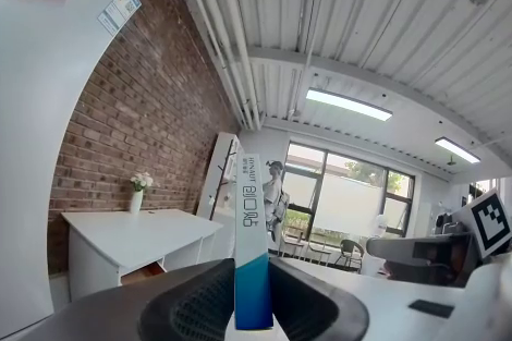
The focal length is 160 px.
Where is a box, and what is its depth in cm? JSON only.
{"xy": [252, 239], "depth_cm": 10.5}
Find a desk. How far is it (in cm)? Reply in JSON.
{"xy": [130, 233], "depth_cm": 76.5}
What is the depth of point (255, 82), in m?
2.53
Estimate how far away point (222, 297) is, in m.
0.08
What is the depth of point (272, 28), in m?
1.47
